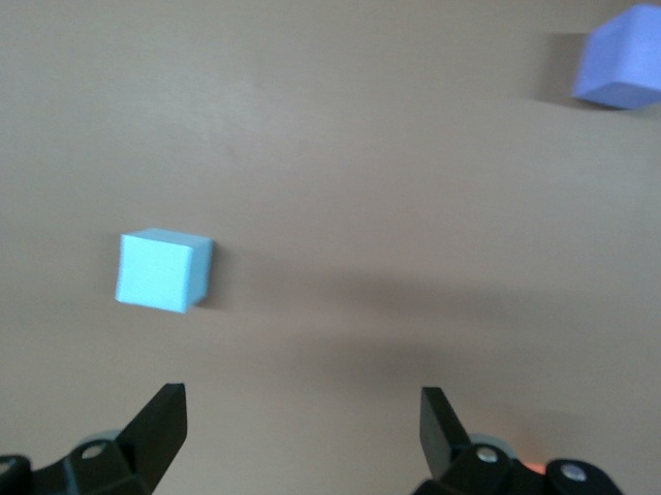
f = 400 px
| claw alignment to the blue block at column 163, row 263 | left: 13.2 centimetres; up: 2.7 centimetres |
| forward end effector travel left to the blue block at column 163, row 263 | 18.2 centimetres |
